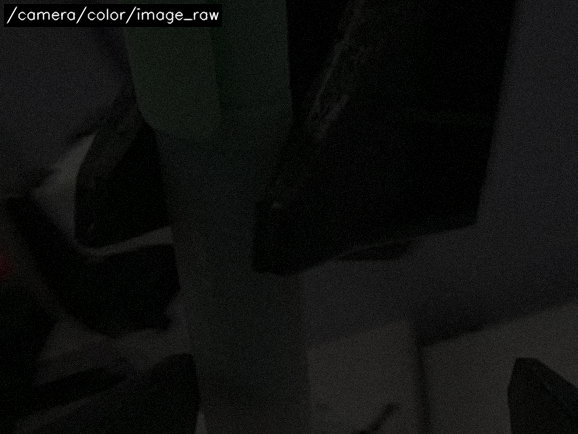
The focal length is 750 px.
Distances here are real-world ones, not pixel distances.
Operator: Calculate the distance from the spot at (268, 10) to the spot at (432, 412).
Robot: 72.1 centimeters.
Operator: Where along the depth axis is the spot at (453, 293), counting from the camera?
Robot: 85.9 centimeters.
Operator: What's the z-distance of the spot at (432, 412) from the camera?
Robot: 76.8 centimeters.
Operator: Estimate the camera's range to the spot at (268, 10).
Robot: 10.5 centimeters.
